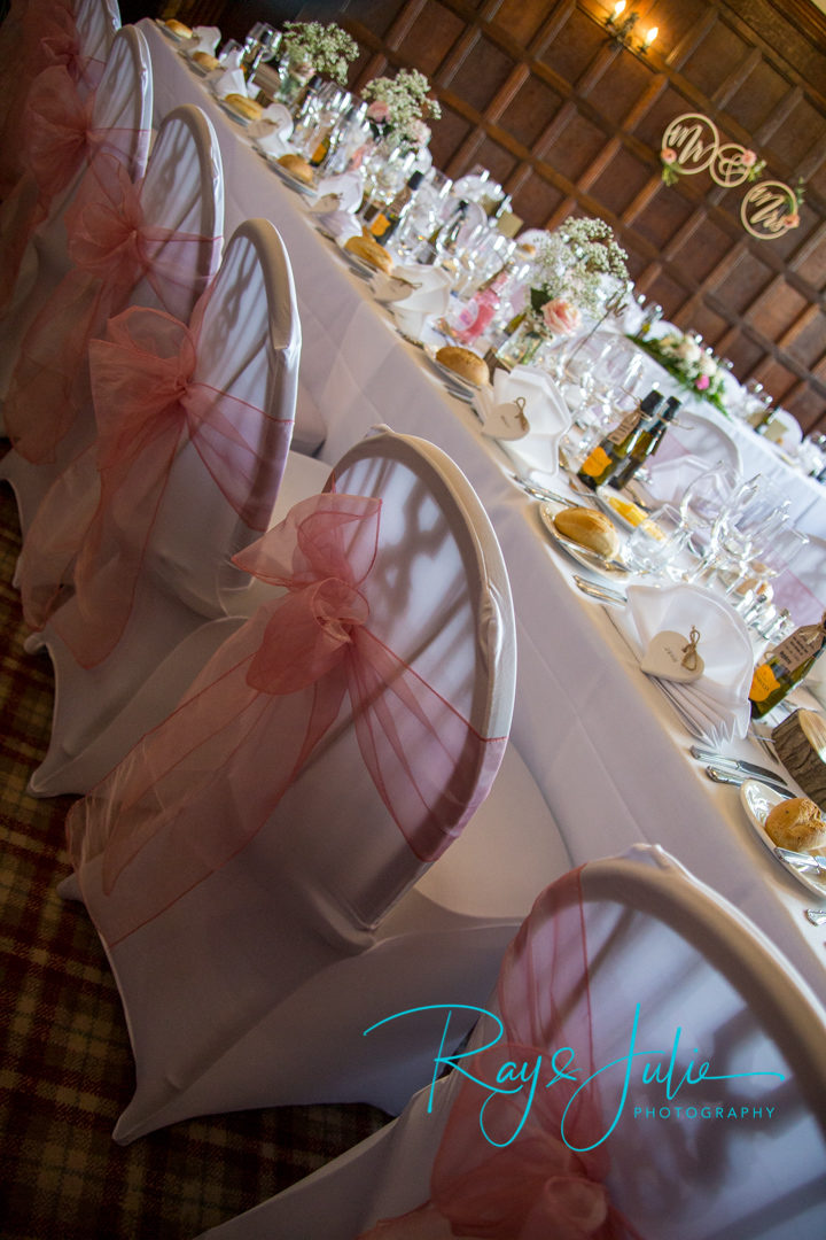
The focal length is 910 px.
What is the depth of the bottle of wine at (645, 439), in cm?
227.9
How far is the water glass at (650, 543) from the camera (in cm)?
183.7
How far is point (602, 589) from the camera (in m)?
1.52
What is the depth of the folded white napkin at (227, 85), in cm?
381.8
